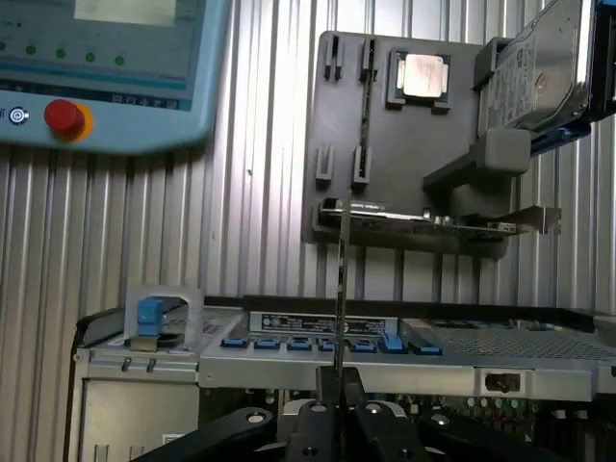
<question>how far away is the spot at pixel (x=519, y=196) from the spot at pixel (x=315, y=348)
In mm, please. No need to be exact.</question>
<answer>280</answer>
<question>Estimate how far from the lens the spot at pixel (x=506, y=314) is. In mm, please. No need to be exact.</question>
<answer>369</answer>
<question>What's the depth of the spot at pixel (x=413, y=364) in this frame (mm)? No need to be exact.</question>
<answer>213</answer>
<question>Next, the distance between the spot at pixel (x=506, y=314) and the spot at pixel (x=413, y=364). In mm, please. No need to be exact.</question>
<answer>206</answer>
<question>In terms of distance to the camera, which is greater: the spot at pixel (x=519, y=196) or the spot at pixel (x=504, y=360)?</question>
<answer>spot at pixel (x=519, y=196)</answer>
<question>Which of these is closer to the viewer: the spot at pixel (x=87, y=117) or the spot at pixel (x=315, y=348)?</question>
<answer>spot at pixel (x=315, y=348)</answer>
<question>How far off is the spot at pixel (x=302, y=247) from whoever took this picture (mm)? No need to be exact.</question>
<answer>385</answer>
